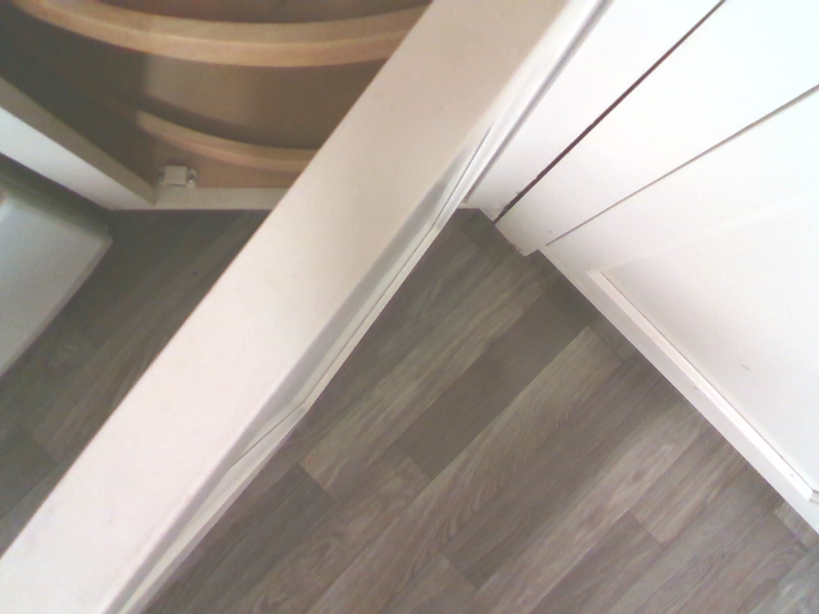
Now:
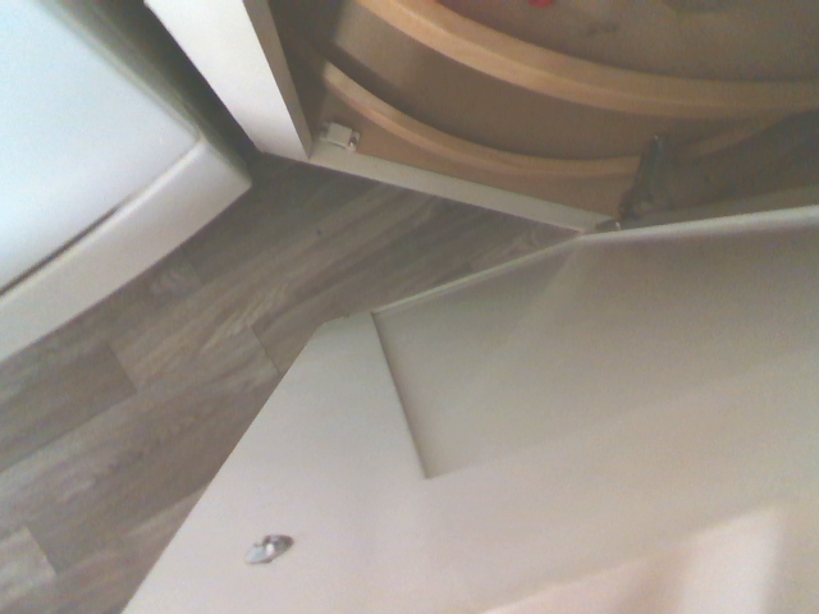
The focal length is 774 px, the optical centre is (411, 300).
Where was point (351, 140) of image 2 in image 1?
[189, 177]
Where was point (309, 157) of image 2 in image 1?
[153, 203]
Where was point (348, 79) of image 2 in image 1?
[162, 121]
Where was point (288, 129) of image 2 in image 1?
[93, 172]
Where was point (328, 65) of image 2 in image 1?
[139, 114]
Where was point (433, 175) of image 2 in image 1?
[274, 191]
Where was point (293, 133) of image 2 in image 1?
[101, 175]
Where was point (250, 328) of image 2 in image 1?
hidden
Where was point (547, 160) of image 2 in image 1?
hidden
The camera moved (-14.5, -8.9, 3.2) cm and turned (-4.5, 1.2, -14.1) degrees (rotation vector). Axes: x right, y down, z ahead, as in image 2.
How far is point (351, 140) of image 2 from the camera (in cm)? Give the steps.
Match in image 1: (189, 177)
Lens distortion: small
Corrected for the turn = (189, 177) rotated by (4.5, -1.2, 14.1) degrees = (212, 59)
Parallax in x = 212 - 351 = -139 px
Pixels from centre = 212 - 411 = -199 px
Depth = (focal length * move right - pixels from centre * move ahead) / parallax = (774 * (-14.5) - (-199) * 3.2) / (-139) = (-11223 - (-636.8)) / (-139) = -10586.2 / (-139) = 76.2 cm
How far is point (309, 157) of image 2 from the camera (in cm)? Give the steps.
Match in image 1: (153, 203)
Lens distortion: small
Corrected for the turn = (153, 203) rotated by (4.5, -1.2, 14.1) degrees = (170, 76)
Parallax in x = 170 - 309 = -139 px
Pixels from centre = 170 - 411 = -241 px
Depth = (focal length * move right - pixels from centre * move ahead) / parallax = (774 * (-14.5) - (-241) * 3.2) / (-139) = (-11223 - (-771.2)) / (-139) = -10451.8 / (-139) = 75.2 cm
